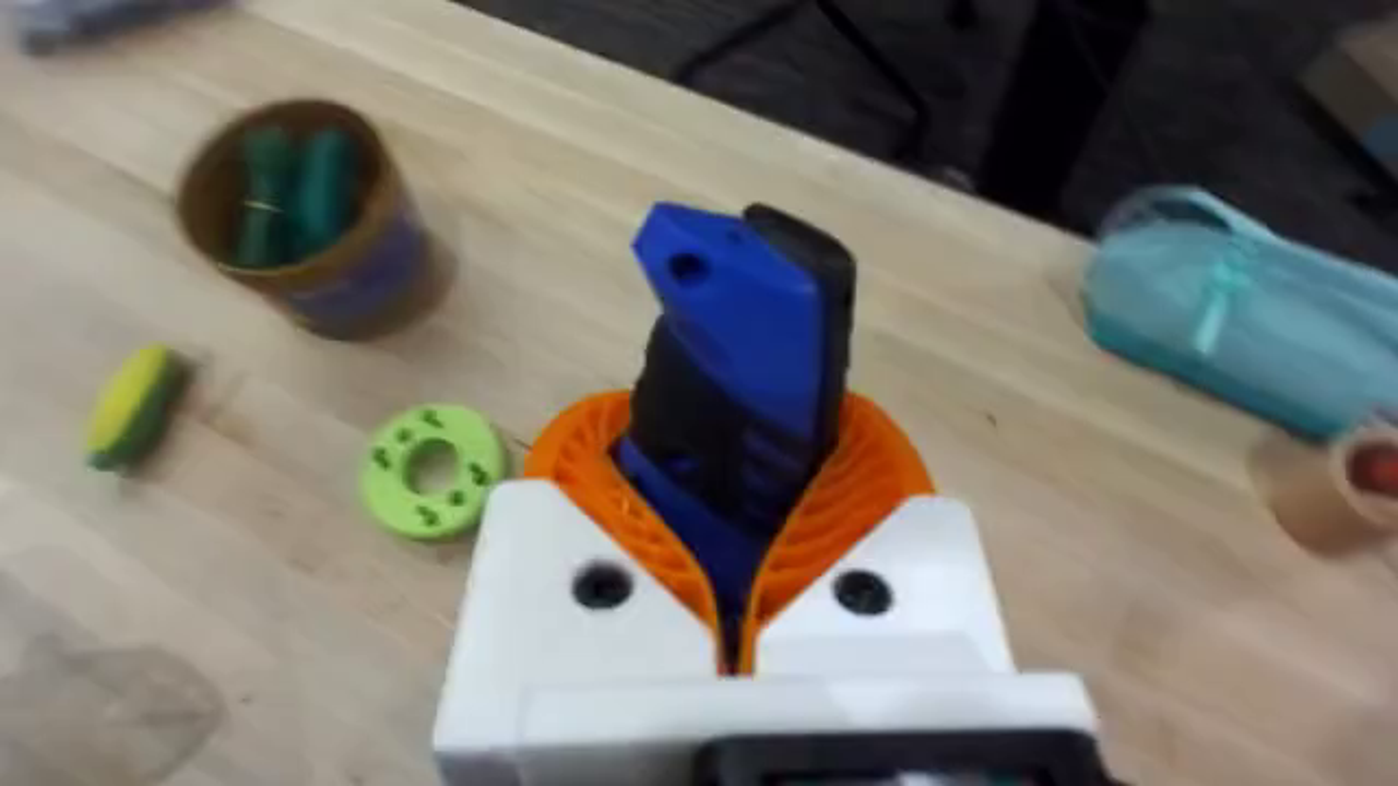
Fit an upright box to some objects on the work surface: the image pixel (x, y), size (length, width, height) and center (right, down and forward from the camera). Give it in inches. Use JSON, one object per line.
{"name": "green plastic ring", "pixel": [385, 487], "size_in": [3.5, 3.5, 0.8], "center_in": [-6.9, 2.1, 20.9]}
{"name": "yellow and green corn toy", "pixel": [129, 418], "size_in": [3.4, 1.2, 1.4], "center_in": [-15.2, 0.5, 21.8]}
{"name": "brown cup", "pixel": [378, 276], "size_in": [5.3, 4.9, 4.7], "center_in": [-10.2, -4.4, 22.1]}

